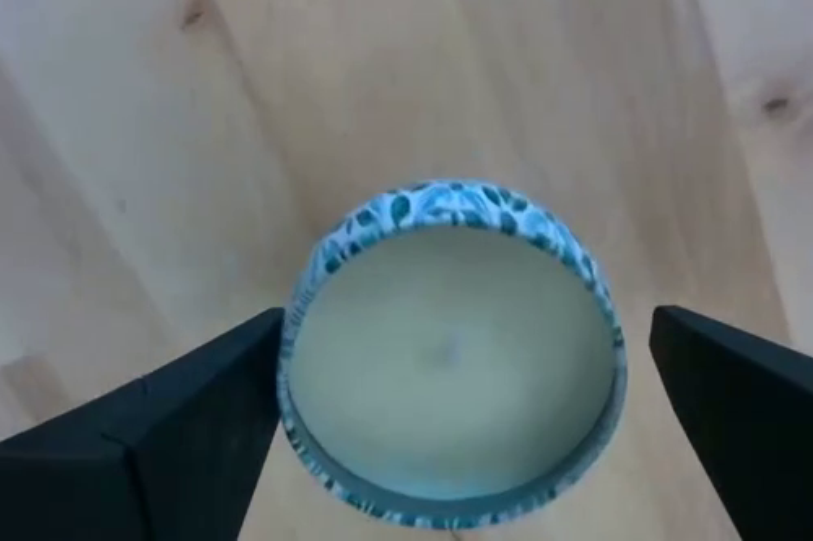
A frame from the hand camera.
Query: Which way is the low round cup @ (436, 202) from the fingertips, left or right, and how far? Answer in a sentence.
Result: With respect to the gripper tips, the lateral displacement of the low round cup @ (436, 202) is 1.1 centimeters to the left.
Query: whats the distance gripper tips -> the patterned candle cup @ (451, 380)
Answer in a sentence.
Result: Measured at the fingertips, my distance to the patterned candle cup @ (451, 380) is 1.2 centimeters.
